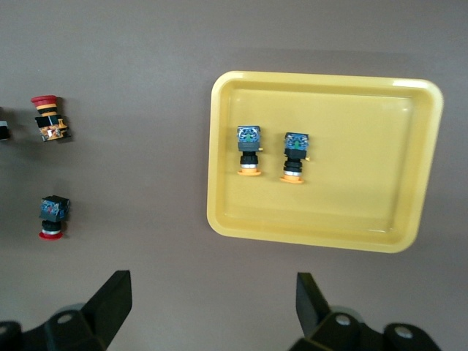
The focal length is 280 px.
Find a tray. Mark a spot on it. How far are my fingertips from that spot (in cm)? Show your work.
Where the fingertips would meet: at (217, 279), depth ~ 16.4 cm
Tray: at (371, 127), depth ~ 43.8 cm
Ahead = object depth - fingertip depth = 43.8 - 16.4 = 27.4 cm
Right of the fingertips ~ 22.1 cm
Down from the fingertips ~ -13.6 cm
Total distance = sqrt(ahead**2 + right**2 + down**2) = sqrt(27.4**2 + 22.1**2 + (-13.6)**2) = 37.7 cm
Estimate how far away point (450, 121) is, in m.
0.421
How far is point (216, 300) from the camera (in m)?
0.536
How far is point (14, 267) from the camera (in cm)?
58.3
